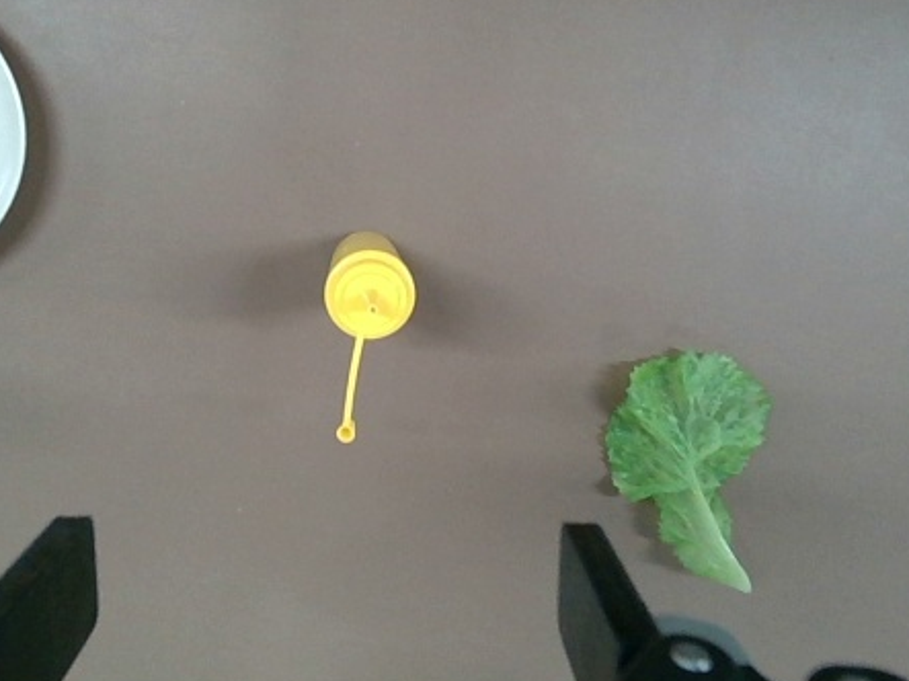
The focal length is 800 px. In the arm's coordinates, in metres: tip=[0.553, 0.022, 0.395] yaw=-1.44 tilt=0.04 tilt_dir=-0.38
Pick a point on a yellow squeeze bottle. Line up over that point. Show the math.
Yellow squeeze bottle: pixel (370, 294)
Spot straight below the gripper: (352, 329)
Gap right in the image ~ 0.010 m
Gap up in the image ~ 0.019 m
Image right, in the arm's axes = (cos(yaw), sin(yaw)) = (cos(-1.44), sin(-1.44)) = (0.130, -0.991)
Image up, in the arm's axes = (-sin(yaw), cos(yaw)) = (0.991, 0.130)
Move = gap right * image right + gap up * image up = 0.010 * (0.130, -0.991) + 0.019 * (0.991, 0.130) = (0.020, -0.007) m
New position = tip + move = (0.553, 0.022) + (0.020, -0.007) = (0.573, 0.015) m
Distance to move = sqrt(0.020**2 + (-0.007)**2) = 0.021 m
Lined up to begin with (within 0.02 m)? 0.021 >= 0.02, so no
